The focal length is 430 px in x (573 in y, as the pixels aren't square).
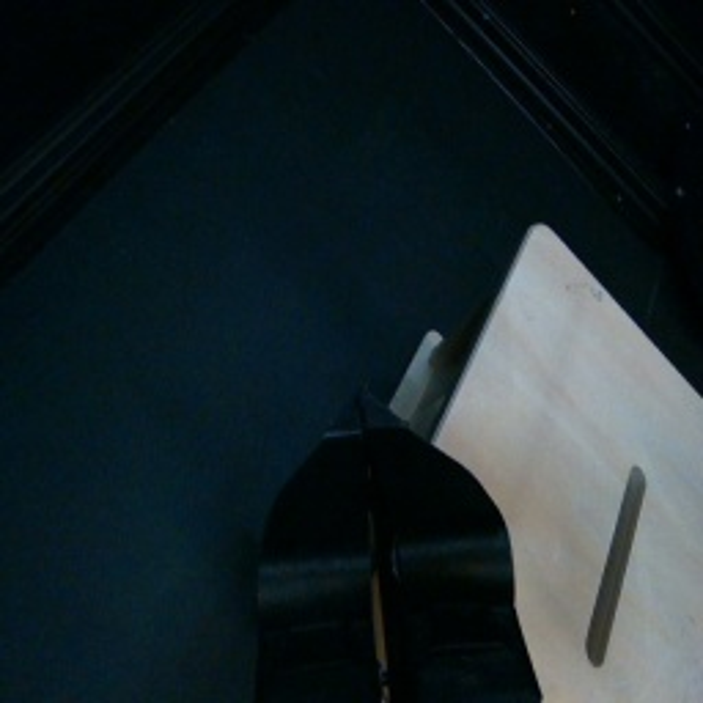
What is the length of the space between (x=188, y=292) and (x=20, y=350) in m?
0.079

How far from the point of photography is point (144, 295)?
226 millimetres

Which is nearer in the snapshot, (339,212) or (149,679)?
(149,679)

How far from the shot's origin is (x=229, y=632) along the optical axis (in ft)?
0.665

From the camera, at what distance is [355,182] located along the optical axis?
0.910 ft

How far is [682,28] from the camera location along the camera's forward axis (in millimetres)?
400

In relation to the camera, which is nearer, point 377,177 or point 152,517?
point 152,517

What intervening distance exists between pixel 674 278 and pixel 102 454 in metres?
0.409

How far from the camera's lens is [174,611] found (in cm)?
19.8

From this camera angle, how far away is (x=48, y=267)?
0.711ft

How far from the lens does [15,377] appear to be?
7.90 inches

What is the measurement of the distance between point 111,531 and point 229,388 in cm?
7.3

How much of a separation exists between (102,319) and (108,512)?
72mm

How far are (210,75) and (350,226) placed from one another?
112 millimetres

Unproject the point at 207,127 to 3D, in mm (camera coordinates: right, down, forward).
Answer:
(-87, -102, 257)

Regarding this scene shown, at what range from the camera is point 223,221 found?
9.73 inches

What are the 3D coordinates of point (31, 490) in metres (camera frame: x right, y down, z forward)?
(-0.146, 0.046, 0.193)

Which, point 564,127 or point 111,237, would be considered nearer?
point 111,237

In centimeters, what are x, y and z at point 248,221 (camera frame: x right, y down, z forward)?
(-6.1, -5.9, 25.1)

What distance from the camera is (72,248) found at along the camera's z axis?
0.222 metres

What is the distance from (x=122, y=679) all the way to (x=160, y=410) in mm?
91
